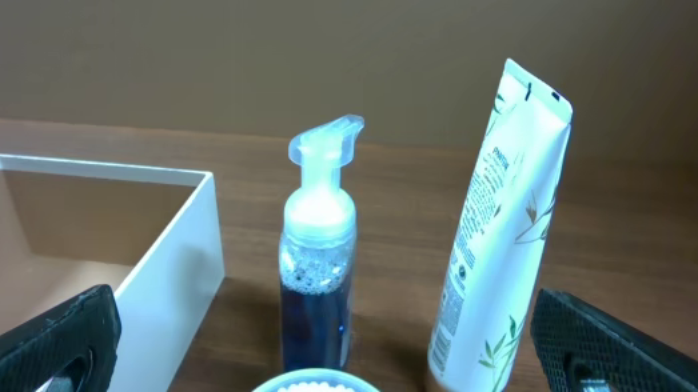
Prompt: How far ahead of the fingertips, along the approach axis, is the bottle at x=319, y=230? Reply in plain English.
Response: Moving straight along its axis, the tool tip reaches the level of the bottle at x=319, y=230 after 12.9 cm.

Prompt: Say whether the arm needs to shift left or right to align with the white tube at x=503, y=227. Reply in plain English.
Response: With the gripper as reference, the white tube at x=503, y=227 sits to the right.

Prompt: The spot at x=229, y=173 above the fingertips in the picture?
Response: Yes.

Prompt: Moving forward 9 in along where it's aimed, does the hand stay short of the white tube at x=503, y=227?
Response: No

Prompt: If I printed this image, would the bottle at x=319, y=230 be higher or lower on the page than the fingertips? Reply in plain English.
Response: In the image, the bottle at x=319, y=230 appears higher than the fingertips.

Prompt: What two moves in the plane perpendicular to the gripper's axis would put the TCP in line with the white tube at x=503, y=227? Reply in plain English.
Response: The sideways and vertical offset from the gripper's axis to the white tube at x=503, y=227 is 8.2 cm right and 5.2 cm down.

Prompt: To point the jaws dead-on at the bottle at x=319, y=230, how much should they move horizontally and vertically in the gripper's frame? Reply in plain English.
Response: The sideways and vertical offset from the gripper's axis to the bottle at x=319, y=230 is 1.1 cm left and 6.9 cm down.

